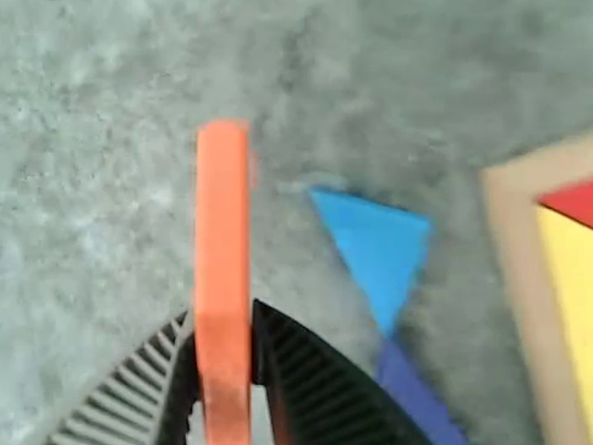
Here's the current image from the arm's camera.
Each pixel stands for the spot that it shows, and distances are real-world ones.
What is the distance between pixel (x=500, y=276) and pixel (x=175, y=336), measured point to point? 3.8 inches
Which has the larger depth value, pixel (x=361, y=47) or pixel (x=175, y=336)? pixel (x=361, y=47)
From this vantage point, how far off is pixel (x=589, y=325)? 6.1 inches
Estimate depth: pixel (x=500, y=276). 6.3 inches
I need the actual distance from pixel (x=20, y=5) to pixel (x=589, y=325), not the on-screen one. 6.8 inches
What depth does the camera see pixel (x=154, y=17) at? 5.6 inches
depth from camera for pixel (x=20, y=5) 5.5 inches
